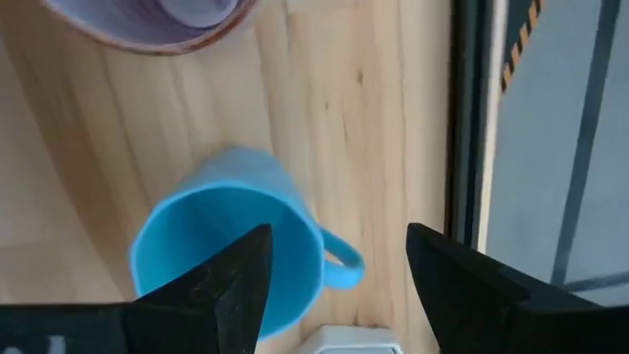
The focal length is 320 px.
Operator: Which is further into the scene, the surface at (518, 251) or the blue mug seen at (208, 226)?
Robot: the surface at (518, 251)
Operator: Which is further into the scene, the surface at (392, 161) or the surface at (576, 257)?
Robot: the surface at (576, 257)
Operator: Which is further into the scene, the surface at (343, 194) or the surface at (565, 166)?
Robot: the surface at (565, 166)
Operator: What's the z-distance of the surface at (103, 297) from the camera? Answer in millimetres.
Robot: about 245 mm
Operator: At what distance from the camera does the surface at (489, 63) appear? Answer in millimetres.
Robot: about 220 mm
Operator: Between the blue mug seen at (208, 226) and the surface at (565, 166), how far is it? Answer in millimetres.
Robot: about 1501 mm
Operator: How far is the surface at (518, 251) away from the surface at (343, 194)? Answer in millimetres.
Robot: about 1457 mm
